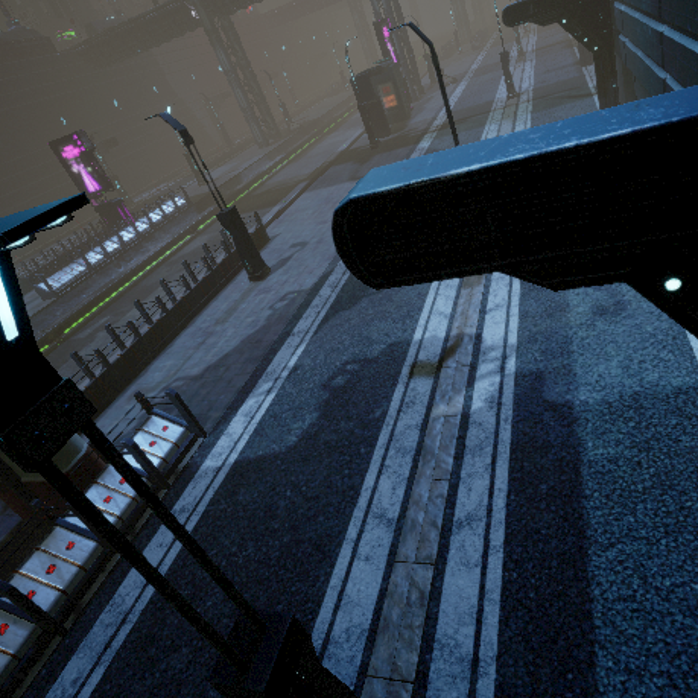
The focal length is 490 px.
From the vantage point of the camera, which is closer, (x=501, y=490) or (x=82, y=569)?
(x=501, y=490)

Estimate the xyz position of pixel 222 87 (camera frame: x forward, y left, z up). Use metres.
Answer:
(56.91, 14.85, 31.50)

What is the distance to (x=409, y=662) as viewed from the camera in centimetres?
565

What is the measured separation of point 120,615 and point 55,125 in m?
43.3

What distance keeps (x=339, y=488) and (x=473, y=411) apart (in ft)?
8.17

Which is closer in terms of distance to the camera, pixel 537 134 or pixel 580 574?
pixel 537 134

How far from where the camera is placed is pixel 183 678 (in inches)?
262

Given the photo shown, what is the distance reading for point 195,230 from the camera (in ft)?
95.2

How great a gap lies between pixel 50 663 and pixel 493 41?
63055 mm

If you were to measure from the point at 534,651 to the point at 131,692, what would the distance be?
4.91m

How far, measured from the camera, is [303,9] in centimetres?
6368

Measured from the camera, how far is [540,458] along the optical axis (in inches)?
272

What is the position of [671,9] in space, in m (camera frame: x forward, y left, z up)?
(7.45, -5.74, 6.02)

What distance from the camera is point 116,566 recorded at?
28.3 feet

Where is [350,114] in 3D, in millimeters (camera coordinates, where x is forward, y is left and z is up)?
(48545, -322, 24568)

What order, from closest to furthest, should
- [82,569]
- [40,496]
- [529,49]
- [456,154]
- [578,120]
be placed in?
[578,120] < [456,154] < [82,569] < [40,496] < [529,49]

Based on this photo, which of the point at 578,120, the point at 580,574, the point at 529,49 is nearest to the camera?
the point at 578,120

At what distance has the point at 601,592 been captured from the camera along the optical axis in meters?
5.34

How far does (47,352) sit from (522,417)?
20.1 m

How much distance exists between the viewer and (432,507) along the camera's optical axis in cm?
701

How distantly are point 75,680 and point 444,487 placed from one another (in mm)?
5389

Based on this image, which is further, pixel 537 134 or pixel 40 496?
pixel 40 496

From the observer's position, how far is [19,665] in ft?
25.0
